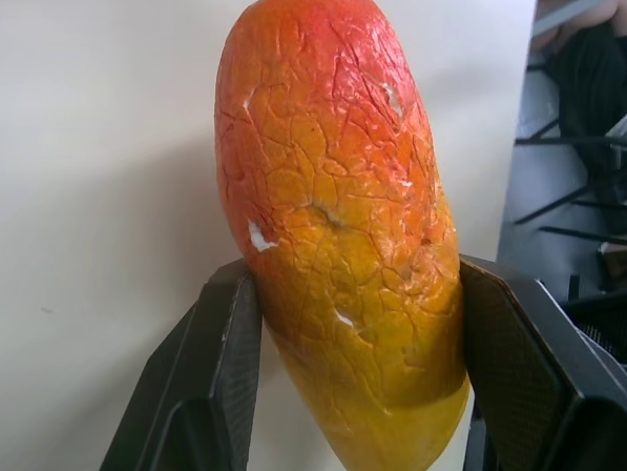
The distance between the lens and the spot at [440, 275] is 76 mm.
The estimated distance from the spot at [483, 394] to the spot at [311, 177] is 50 mm.
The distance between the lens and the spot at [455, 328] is 78 mm.
